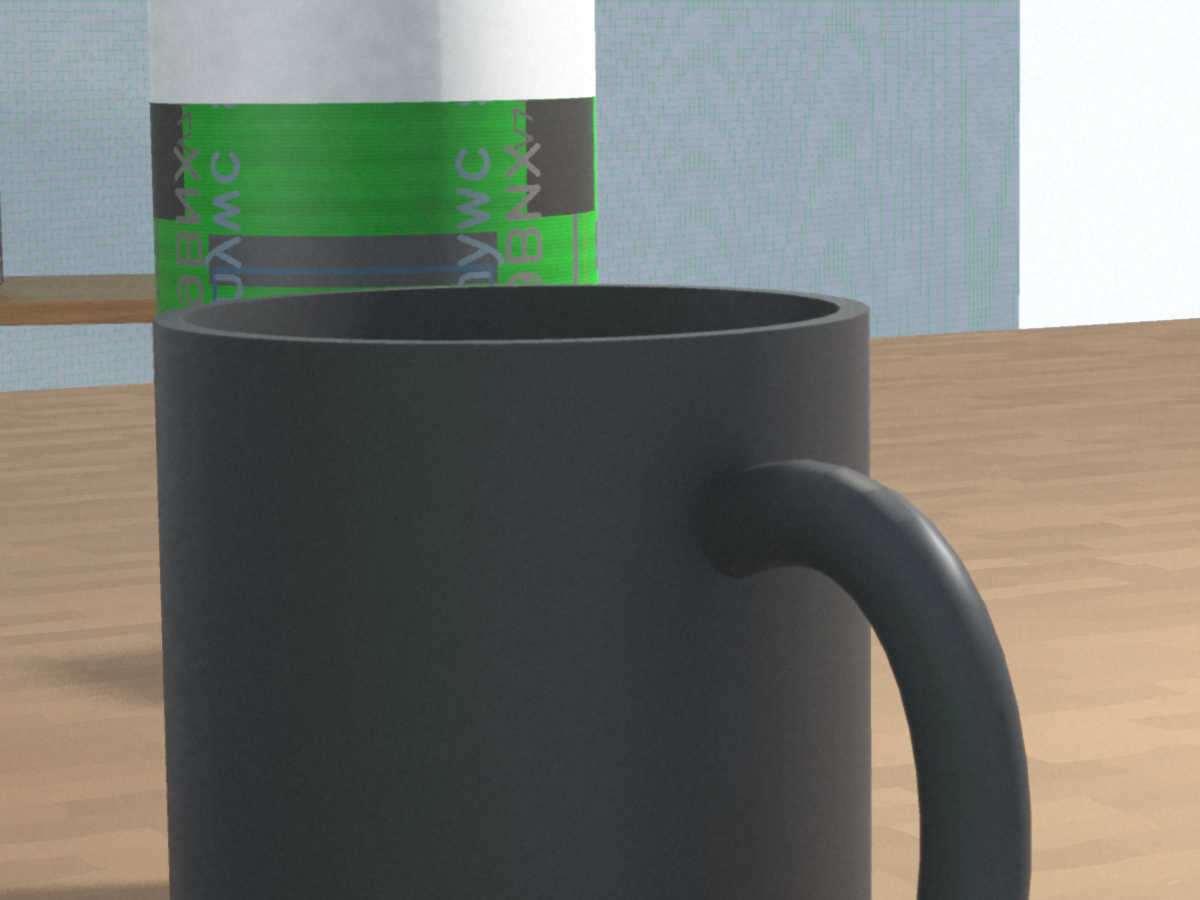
[request] Compute the depth of the spot at (x=496, y=871) in camera coordinates. (in inches) Answer in a sentence.
[reply] Relative to the camera, the spot at (x=496, y=871) sits at a depth of 12 in.
[request] Find the depth of the spot at (x=856, y=145). (in inches) Answer in a sentence.
[reply] The spot at (x=856, y=145) is at a depth of 200 in.
[request] What is the direct line distance between the spot at (x=942, y=157) and the spot at (x=453, y=106)? (in inches) Answer in a sentence.
[reply] distance from the spot at (x=942, y=157) to the spot at (x=453, y=106) is roughly 193 in
[request] Please compute the straight-line distance between the spot at (x=496, y=871) and the spot at (x=856, y=145). (in inches) Answer in a sentence.
[reply] The spot at (x=496, y=871) and the spot at (x=856, y=145) sit about 190 in from each other.
